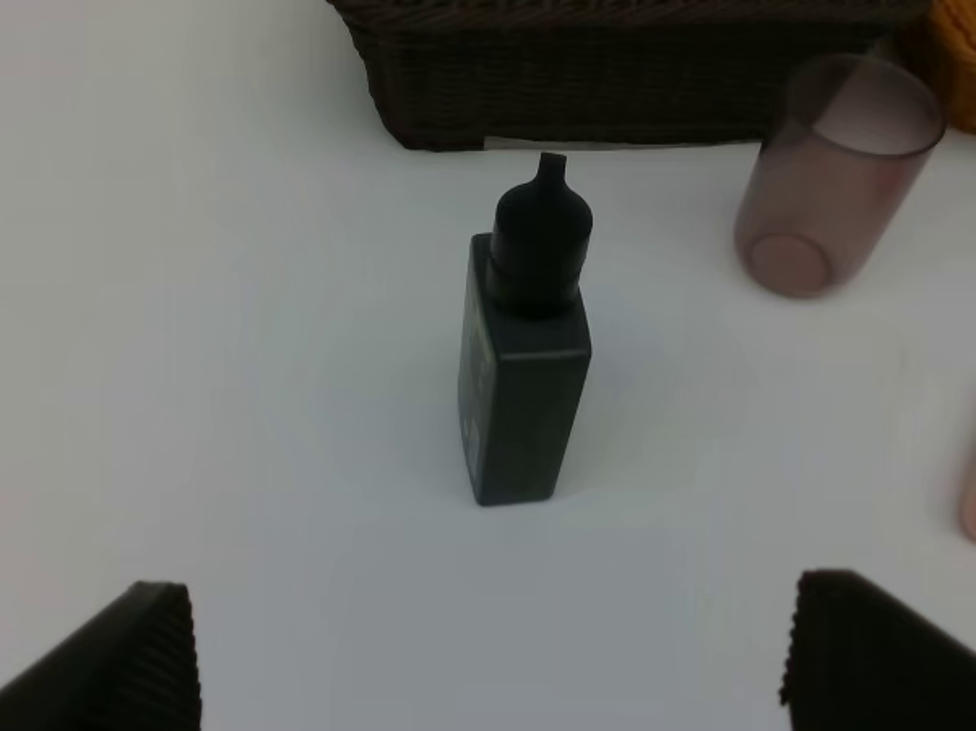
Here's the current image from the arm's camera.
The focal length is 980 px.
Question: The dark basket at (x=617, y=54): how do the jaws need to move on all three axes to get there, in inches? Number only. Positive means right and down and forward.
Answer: [2.9, -1.0, 15.9]

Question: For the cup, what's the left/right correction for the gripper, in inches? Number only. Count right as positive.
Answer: 6.2

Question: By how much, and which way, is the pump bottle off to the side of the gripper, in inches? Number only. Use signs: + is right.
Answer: 0.7

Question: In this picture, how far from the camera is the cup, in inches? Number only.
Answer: 16.8

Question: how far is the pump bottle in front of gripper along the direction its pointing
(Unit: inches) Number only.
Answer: 8.0

